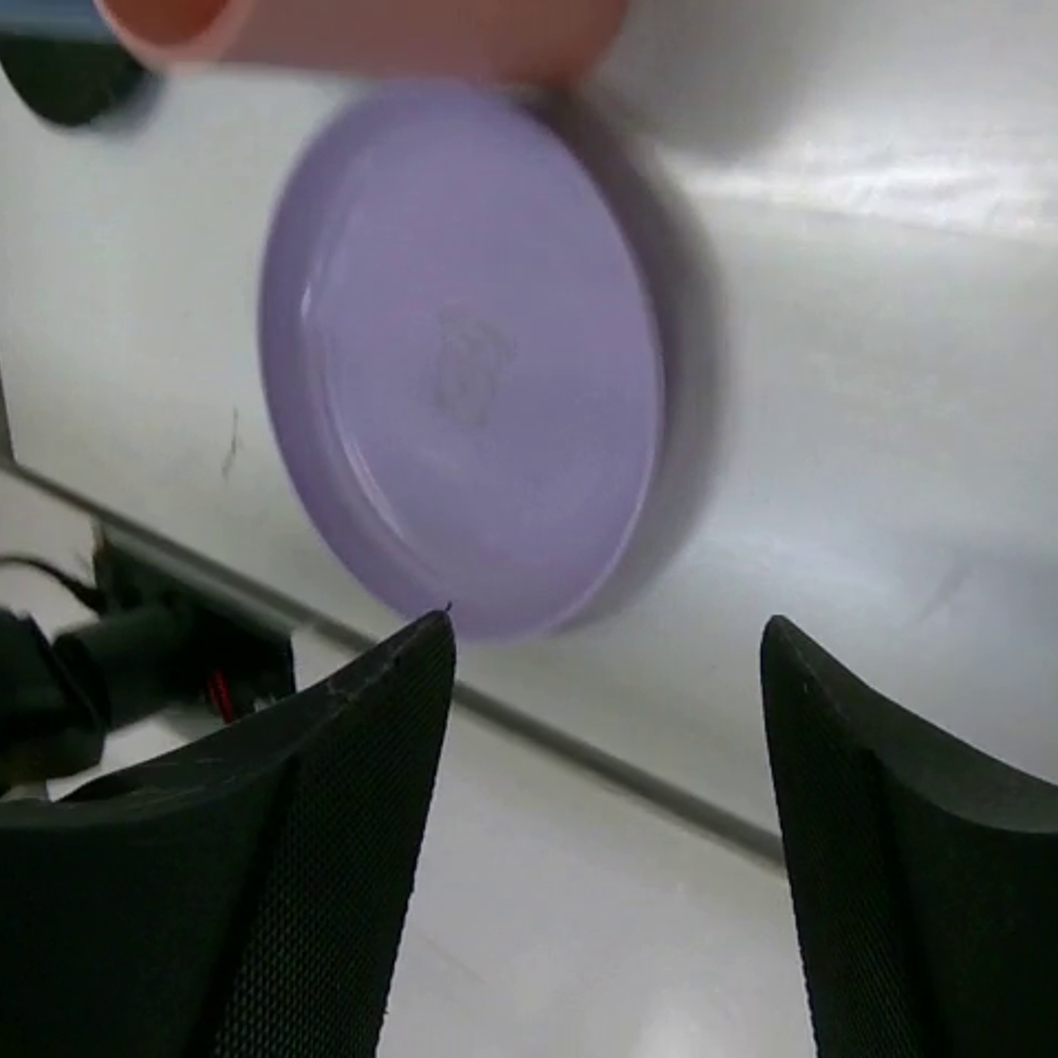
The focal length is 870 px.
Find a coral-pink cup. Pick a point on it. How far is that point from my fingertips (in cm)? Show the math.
Where the fingertips would meet: pixel (604, 634), depth ≈ 14.9 cm
Coral-pink cup: pixel (527, 42), depth ≈ 23.8 cm
Ahead = object depth - fingertip depth = 23.8 - 14.9 = 8.9 cm
Right of the fingertips ≈ -2.5 cm
Down from the fingertips ≈ -15.2 cm
Total distance = √(ahead² + right² + down²) = √(8.9² + (-2.5)² + (-15.2)²) = 17.8 cm
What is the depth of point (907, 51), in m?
0.216
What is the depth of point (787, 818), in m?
0.119
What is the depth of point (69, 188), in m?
0.466
